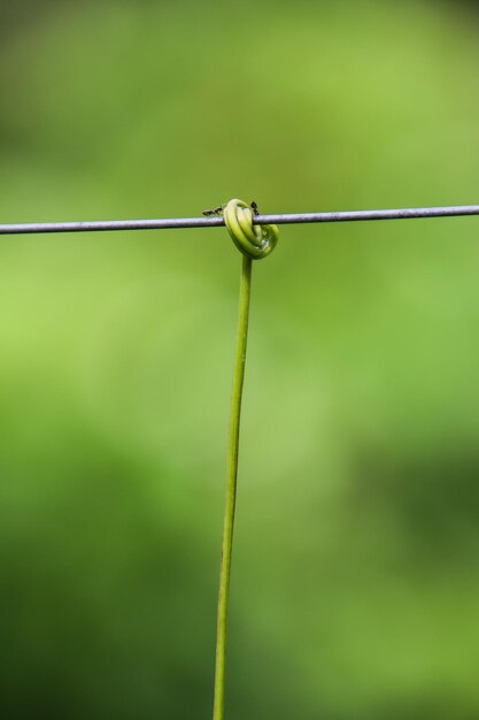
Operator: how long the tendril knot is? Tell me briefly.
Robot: From one end to the other, the tendril knot is roughly 1.4 cm.
